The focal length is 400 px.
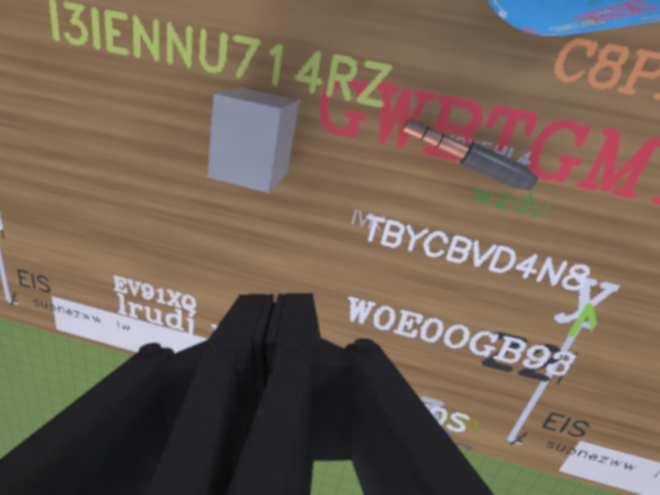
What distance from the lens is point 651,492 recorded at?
0.817 feet

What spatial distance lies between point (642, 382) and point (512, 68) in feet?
0.586

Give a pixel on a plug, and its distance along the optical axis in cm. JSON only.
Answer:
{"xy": [476, 157], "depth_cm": 17.1}

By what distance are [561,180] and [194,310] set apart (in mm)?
208

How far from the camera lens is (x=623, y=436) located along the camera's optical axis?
23.4 centimetres

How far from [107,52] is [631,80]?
227mm

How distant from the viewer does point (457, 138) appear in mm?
179

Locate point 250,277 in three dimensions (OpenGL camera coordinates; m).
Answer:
(-0.046, -0.017, -0.226)

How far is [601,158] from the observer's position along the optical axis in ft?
0.573

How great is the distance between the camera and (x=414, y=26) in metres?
0.163

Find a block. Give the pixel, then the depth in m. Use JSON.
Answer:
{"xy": [250, 138], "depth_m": 0.159}

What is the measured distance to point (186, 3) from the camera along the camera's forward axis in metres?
0.171

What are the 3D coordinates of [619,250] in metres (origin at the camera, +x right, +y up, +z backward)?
(0.133, -0.002, -0.190)

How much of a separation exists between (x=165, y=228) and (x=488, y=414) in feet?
0.720

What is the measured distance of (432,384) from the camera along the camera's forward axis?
239mm

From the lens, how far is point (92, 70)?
18.9cm

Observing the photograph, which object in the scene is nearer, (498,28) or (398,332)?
(498,28)
